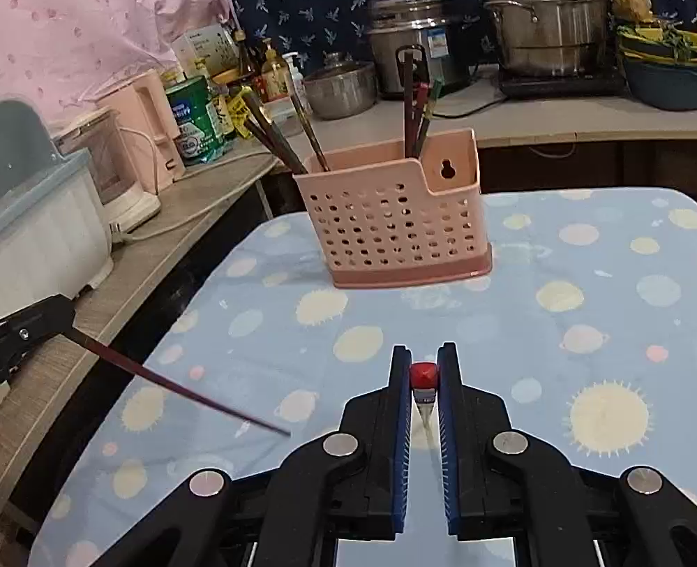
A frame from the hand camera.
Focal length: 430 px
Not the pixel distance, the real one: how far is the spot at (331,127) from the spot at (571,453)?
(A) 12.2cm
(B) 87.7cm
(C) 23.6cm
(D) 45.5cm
(B)
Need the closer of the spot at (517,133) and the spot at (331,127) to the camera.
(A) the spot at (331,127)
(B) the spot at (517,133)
(B)
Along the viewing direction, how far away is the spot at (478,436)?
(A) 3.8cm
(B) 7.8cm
(B)
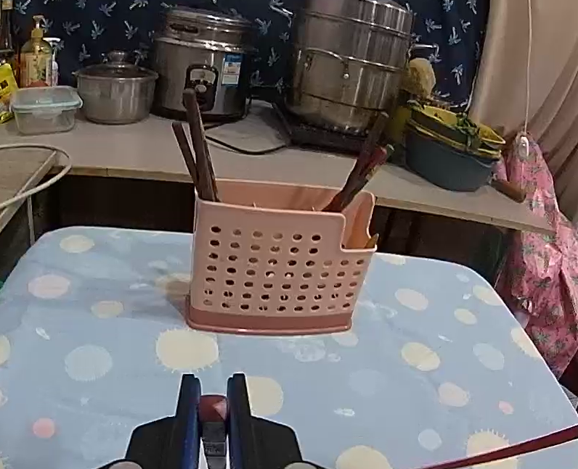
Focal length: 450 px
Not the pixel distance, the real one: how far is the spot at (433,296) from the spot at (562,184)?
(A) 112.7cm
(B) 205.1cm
(A)
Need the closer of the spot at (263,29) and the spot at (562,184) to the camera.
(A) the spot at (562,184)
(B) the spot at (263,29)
(B)
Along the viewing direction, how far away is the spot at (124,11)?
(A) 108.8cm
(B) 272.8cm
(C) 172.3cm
(A)
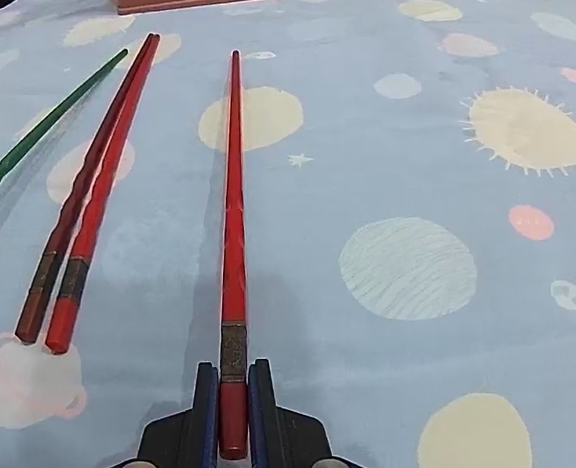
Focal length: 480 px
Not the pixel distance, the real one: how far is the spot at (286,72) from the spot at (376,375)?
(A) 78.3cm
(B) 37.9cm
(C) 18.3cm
(C)
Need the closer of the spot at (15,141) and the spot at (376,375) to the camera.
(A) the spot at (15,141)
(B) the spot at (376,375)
(B)
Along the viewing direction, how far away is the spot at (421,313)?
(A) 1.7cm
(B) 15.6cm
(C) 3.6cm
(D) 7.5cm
(B)
